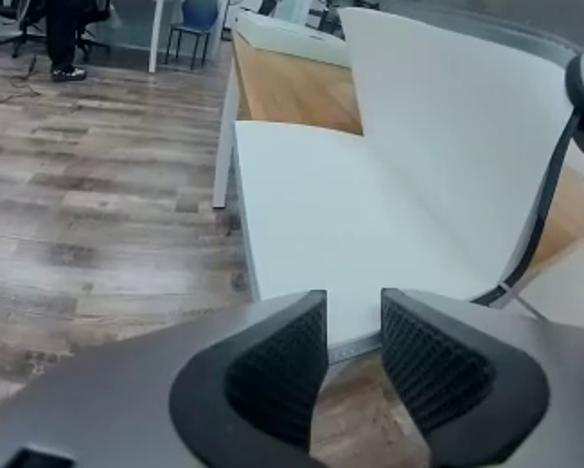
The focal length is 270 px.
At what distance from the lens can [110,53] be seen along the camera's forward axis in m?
2.436

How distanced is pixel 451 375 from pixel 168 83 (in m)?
2.727

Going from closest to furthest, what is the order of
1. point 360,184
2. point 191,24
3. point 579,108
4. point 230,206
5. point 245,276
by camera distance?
point 579,108, point 360,184, point 245,276, point 230,206, point 191,24

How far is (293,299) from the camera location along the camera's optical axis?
0.361ft

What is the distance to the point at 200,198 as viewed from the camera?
4.144 feet

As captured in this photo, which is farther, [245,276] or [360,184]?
[245,276]

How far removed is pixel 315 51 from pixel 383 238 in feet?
2.079

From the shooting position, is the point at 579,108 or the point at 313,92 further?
the point at 313,92

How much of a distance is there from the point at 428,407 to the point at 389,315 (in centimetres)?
3.8

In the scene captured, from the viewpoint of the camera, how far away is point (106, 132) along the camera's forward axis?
143.1 centimetres

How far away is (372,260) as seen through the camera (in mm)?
147

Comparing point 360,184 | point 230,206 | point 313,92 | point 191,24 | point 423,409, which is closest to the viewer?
point 423,409

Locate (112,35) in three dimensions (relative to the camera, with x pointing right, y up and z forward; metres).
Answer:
(-2.293, 2.151, 2.505)

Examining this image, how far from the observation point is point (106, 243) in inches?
38.22

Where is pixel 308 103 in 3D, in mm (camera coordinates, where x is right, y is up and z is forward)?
(17, 173, 336)

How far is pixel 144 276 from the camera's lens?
0.934 meters

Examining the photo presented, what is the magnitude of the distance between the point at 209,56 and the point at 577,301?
3.978 meters

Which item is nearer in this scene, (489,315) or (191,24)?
(489,315)

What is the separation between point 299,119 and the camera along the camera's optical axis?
289mm

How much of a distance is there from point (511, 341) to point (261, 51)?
2.165ft

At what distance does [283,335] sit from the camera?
0.092 meters

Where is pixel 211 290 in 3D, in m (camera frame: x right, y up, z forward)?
(-0.276, -0.197, 0.968)

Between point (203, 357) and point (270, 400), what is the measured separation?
1.17 inches
